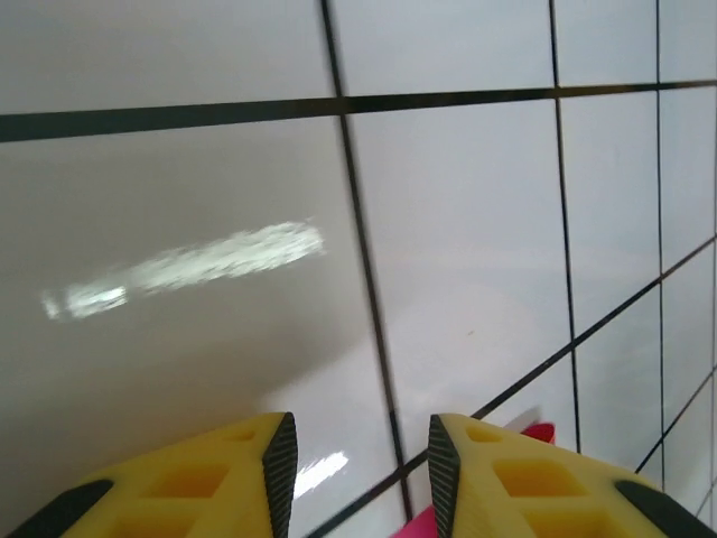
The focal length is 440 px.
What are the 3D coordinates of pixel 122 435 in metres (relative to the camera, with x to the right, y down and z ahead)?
(-0.043, 0.030, 0.080)

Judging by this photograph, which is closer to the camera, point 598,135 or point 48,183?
point 48,183

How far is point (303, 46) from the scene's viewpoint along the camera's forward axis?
9.6 centimetres

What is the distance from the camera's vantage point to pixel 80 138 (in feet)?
0.239

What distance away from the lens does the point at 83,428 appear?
7.6 centimetres

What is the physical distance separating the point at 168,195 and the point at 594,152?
17.1 cm

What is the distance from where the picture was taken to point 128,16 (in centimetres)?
7.6

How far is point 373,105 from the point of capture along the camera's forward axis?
0.110m

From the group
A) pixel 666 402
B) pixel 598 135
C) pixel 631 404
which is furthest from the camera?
pixel 666 402

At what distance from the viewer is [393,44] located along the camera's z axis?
0.112m

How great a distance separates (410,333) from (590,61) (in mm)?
139

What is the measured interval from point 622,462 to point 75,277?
0.852 ft

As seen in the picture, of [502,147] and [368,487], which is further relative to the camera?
[502,147]

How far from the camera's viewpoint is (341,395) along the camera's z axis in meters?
0.111

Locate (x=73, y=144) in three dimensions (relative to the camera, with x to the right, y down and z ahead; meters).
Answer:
(-0.047, -0.021, 0.072)

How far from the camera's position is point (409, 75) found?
0.116 meters

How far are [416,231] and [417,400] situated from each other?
0.049 metres
